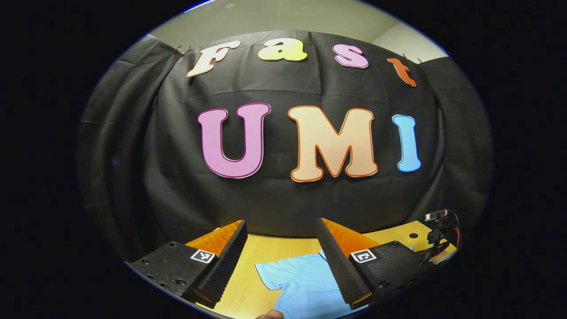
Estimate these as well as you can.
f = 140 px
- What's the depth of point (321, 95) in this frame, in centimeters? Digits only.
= 47.4
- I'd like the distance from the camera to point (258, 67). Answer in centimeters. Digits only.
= 49.3
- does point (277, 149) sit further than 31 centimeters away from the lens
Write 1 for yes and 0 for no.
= 1
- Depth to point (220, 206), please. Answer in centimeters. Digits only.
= 53.8
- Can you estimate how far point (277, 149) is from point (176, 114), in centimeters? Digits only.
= 52.7
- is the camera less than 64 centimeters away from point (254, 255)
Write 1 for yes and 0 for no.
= 1
